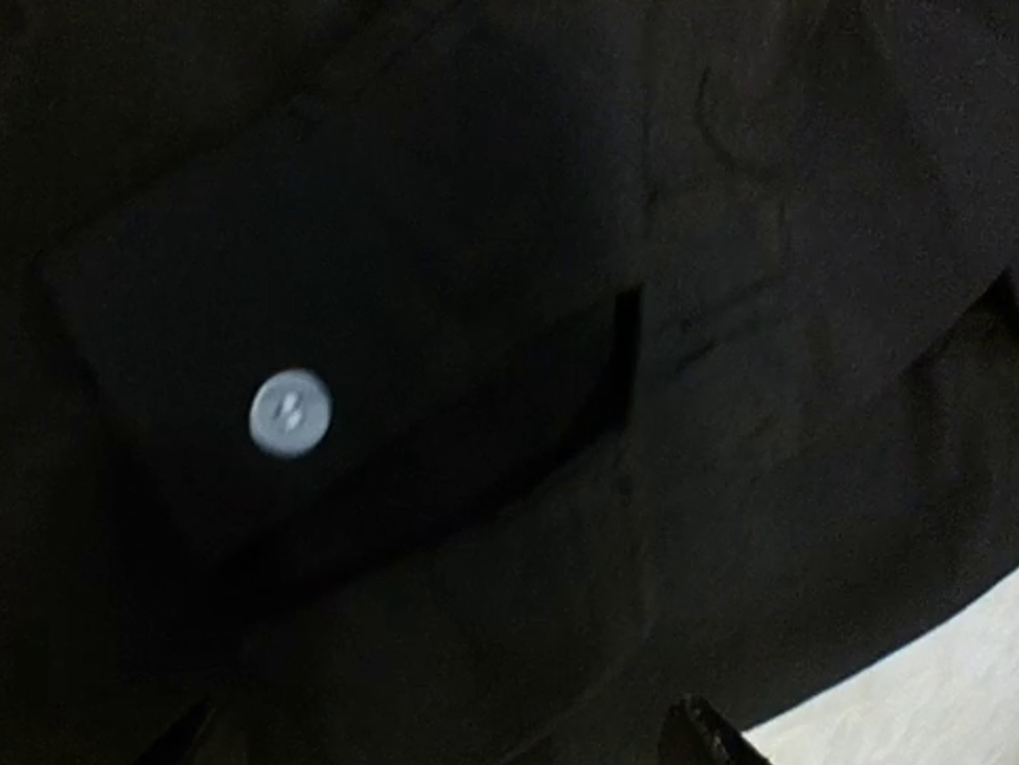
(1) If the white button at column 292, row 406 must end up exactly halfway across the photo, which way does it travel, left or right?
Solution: right
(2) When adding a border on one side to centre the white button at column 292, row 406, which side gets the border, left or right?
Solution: left
